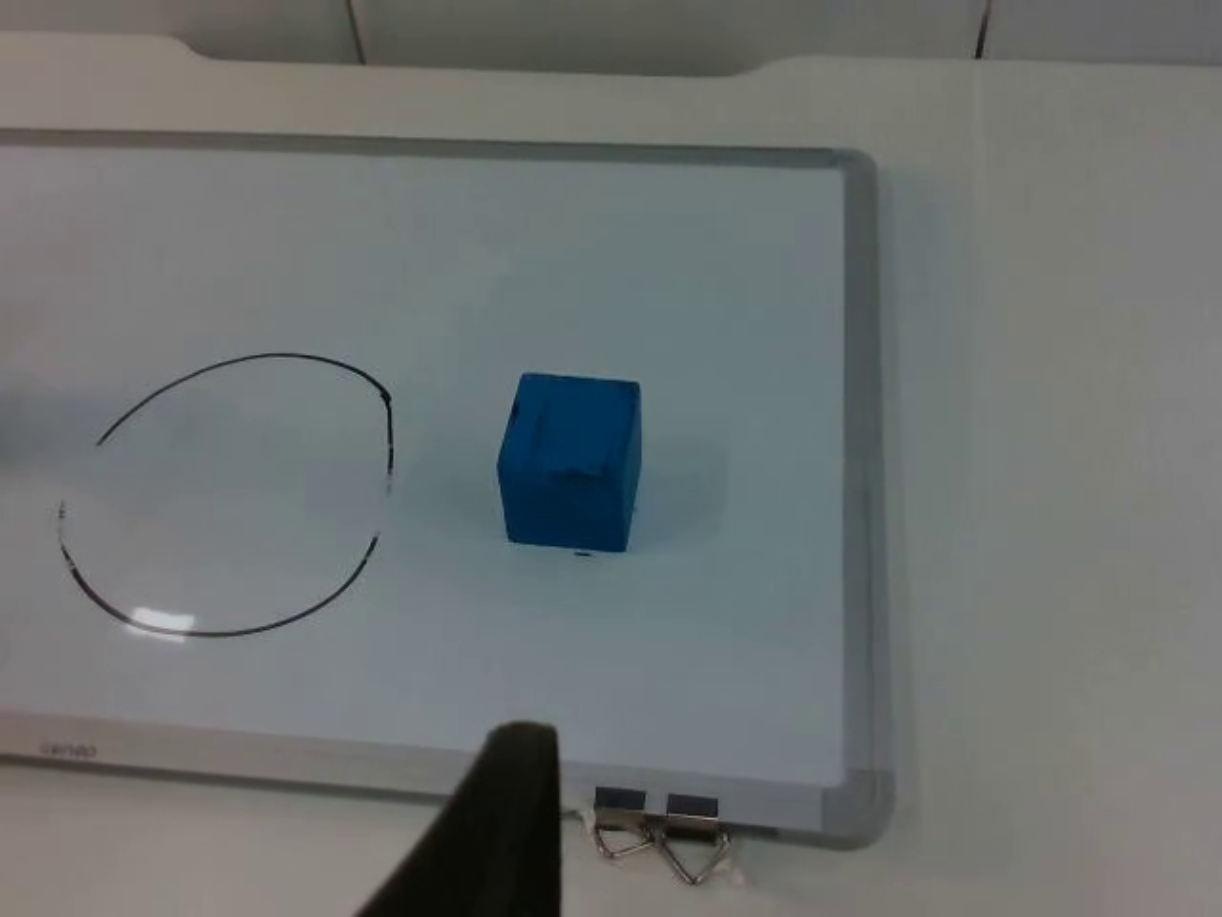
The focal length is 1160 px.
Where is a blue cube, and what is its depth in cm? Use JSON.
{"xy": [569, 461], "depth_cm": 43.0}
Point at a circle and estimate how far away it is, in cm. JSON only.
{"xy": [220, 493], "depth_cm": 49.7}
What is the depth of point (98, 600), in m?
0.465
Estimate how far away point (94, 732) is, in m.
0.428
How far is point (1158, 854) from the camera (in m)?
0.380
